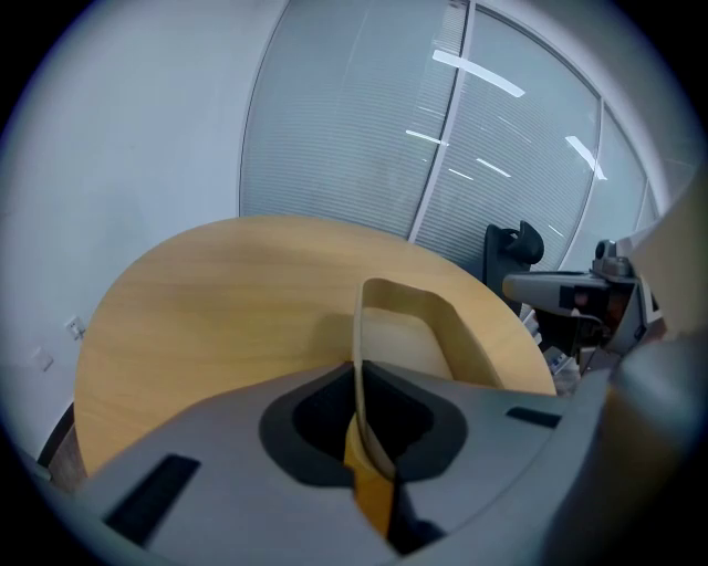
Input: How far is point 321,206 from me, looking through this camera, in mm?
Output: About 776 mm
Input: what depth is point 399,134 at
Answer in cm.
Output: About 57.2 cm
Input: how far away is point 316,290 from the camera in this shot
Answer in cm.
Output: About 25.6 cm
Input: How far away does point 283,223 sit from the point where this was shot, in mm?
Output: About 515 mm
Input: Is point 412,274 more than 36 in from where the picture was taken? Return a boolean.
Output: False
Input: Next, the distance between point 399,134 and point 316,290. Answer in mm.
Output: About 778 mm
